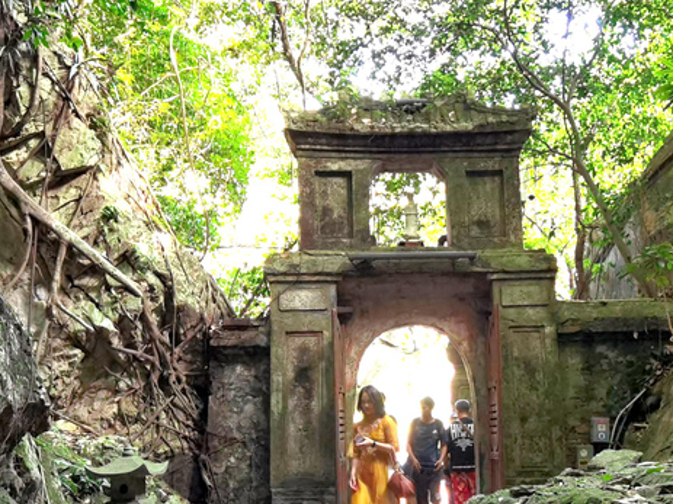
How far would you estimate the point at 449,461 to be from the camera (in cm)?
1085

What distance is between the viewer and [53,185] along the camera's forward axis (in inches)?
380

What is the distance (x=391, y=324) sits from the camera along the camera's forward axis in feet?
36.5

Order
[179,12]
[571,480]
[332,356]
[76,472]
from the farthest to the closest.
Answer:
[179,12]
[332,356]
[76,472]
[571,480]

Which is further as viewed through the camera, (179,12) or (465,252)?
(179,12)

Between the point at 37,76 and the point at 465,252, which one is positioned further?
the point at 465,252

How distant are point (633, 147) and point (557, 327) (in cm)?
477

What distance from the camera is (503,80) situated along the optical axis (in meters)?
13.1

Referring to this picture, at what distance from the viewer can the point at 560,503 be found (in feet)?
13.5

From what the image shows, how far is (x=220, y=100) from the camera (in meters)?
14.2

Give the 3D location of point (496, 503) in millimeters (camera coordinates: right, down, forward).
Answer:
(877, 1382, 4861)

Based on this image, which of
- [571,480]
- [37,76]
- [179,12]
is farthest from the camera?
[179,12]

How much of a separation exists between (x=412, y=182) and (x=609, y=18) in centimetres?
389

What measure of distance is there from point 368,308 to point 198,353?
6.97 ft

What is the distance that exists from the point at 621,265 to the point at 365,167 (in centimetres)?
591

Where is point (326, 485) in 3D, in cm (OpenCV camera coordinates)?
(-11, 259, 991)

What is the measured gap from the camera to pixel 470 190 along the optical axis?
36.0ft

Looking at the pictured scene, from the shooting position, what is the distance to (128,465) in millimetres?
6222

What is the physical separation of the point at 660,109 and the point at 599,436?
702 cm

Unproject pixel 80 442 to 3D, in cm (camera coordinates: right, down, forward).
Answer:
(-228, 170, 818)

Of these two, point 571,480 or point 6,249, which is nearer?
point 571,480

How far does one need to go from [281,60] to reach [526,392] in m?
8.49

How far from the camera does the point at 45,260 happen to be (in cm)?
910
